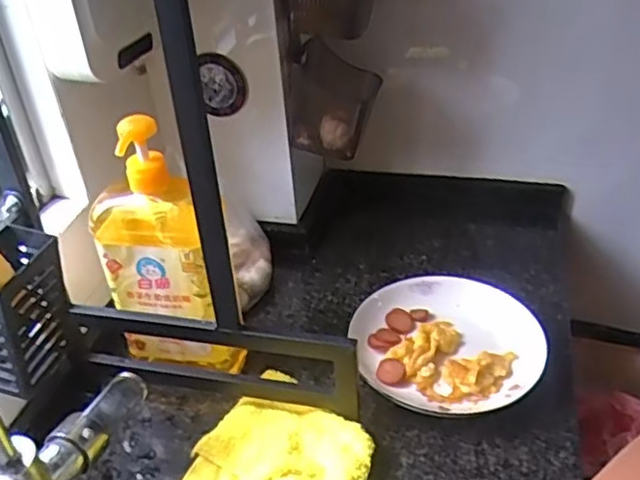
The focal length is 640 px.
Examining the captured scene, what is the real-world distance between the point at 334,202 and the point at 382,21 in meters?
0.45

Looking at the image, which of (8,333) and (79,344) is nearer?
(8,333)

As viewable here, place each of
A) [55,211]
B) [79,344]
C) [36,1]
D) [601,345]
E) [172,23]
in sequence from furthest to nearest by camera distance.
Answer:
[601,345] > [55,211] > [79,344] > [36,1] > [172,23]

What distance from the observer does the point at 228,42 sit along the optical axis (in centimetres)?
104.1

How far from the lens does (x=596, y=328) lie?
83.5cm

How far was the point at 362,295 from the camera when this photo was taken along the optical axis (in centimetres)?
77.0

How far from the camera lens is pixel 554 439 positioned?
1.932 feet

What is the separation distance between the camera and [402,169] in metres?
0.92

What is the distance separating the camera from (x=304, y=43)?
2.489ft

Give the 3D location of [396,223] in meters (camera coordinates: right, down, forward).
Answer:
(0.106, -0.023, 0.895)

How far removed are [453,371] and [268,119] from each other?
444 millimetres

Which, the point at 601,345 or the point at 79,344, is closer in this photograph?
the point at 79,344

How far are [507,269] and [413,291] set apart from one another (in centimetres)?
13.7

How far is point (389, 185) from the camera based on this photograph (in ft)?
3.06

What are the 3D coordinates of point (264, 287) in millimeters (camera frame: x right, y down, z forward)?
(-67, 57, 777)

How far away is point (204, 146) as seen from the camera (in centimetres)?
46.7

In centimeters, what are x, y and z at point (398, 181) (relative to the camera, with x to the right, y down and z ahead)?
(11.3, -8.4, 92.9)

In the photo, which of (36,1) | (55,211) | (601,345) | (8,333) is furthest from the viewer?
(601,345)

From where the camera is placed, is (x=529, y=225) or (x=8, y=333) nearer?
(x=8, y=333)

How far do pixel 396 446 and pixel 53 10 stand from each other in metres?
0.50

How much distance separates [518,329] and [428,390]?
0.12 metres

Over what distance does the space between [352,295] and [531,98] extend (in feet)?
2.17

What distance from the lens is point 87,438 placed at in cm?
53.1
